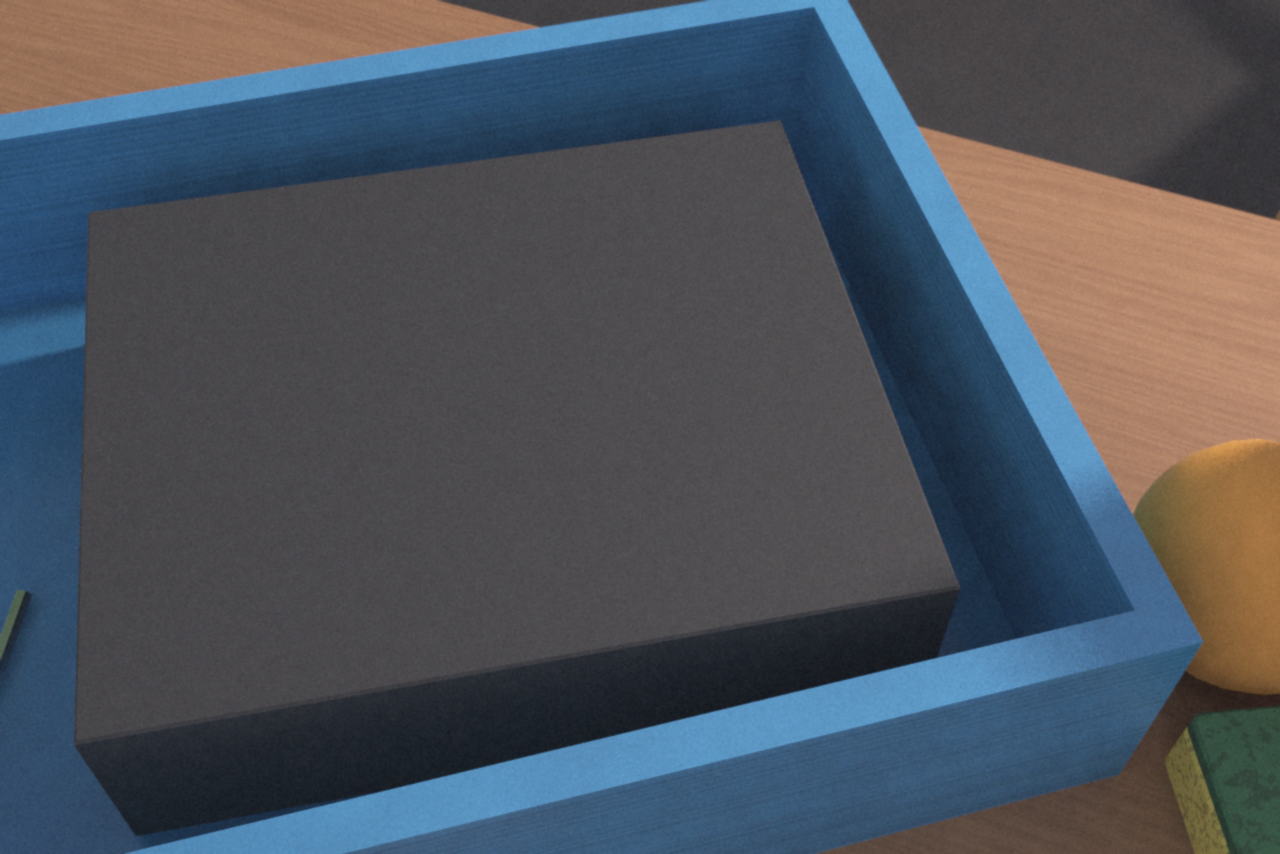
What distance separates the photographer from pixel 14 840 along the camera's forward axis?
0.40m

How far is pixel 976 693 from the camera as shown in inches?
13.50

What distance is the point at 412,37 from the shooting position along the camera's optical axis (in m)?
0.60

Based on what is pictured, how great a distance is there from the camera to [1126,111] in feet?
6.38

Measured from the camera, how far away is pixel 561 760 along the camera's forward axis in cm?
33.2

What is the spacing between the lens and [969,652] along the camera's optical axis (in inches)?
13.76

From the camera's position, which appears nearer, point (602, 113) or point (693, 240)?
point (693, 240)

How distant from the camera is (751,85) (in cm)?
51.4

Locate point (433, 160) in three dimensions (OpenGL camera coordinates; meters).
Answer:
(-0.070, 0.090, -0.503)

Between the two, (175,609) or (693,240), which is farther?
(693,240)

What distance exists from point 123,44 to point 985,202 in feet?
1.13

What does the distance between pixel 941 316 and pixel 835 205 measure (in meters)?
0.09

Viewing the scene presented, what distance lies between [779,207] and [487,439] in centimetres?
12.2

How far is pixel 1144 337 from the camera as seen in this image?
507 millimetres

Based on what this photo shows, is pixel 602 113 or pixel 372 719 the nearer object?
pixel 372 719

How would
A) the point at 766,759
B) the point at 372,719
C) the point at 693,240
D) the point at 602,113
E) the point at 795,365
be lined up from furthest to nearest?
the point at 602,113 > the point at 693,240 > the point at 795,365 > the point at 372,719 > the point at 766,759

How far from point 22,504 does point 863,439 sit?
0.26 m

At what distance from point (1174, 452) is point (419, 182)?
254 mm

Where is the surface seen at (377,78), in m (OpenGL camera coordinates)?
(-0.083, 0.110, -0.471)

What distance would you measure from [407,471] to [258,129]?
0.472 feet

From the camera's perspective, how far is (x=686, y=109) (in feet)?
1.69

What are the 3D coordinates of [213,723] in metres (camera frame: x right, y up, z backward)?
(-0.101, -0.071, -0.356)

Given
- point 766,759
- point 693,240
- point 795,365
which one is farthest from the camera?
point 693,240
